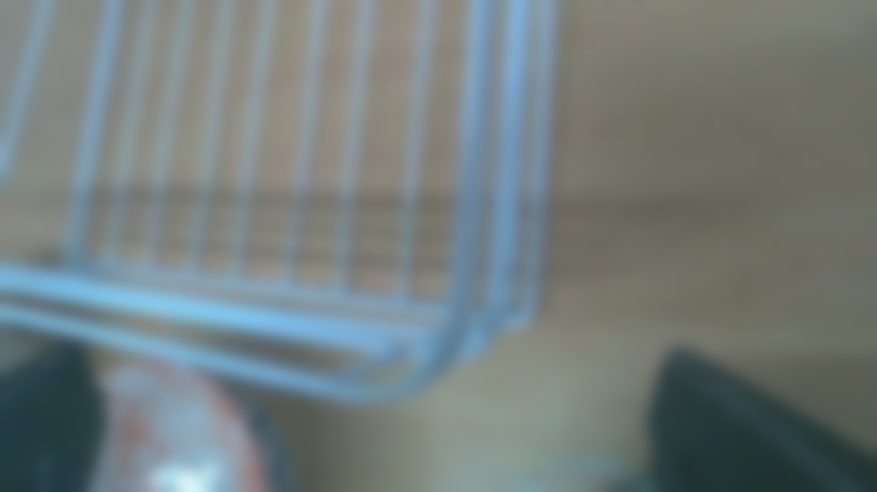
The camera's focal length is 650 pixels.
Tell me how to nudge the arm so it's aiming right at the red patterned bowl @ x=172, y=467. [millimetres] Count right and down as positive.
-76, 139

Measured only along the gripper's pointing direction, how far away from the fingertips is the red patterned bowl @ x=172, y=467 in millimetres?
93

